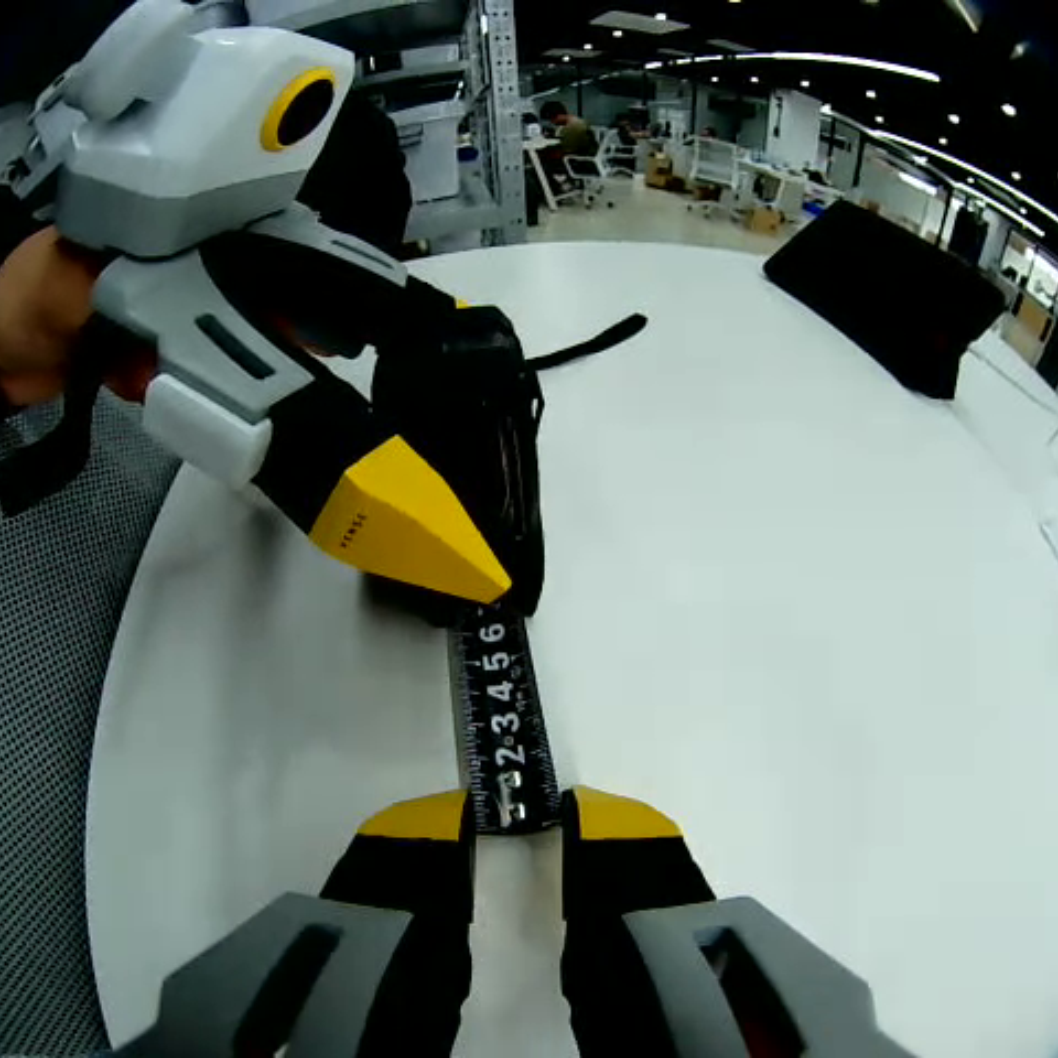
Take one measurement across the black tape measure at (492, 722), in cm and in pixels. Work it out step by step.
Real size ≈ 2.2 cm
Edges: (460, 729), (540, 712)
Size in the image = √((540 - 460)² + (729 - 712)²) = 82 px
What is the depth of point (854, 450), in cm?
20.8
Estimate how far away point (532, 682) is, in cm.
13.5
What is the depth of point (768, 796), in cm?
12.1
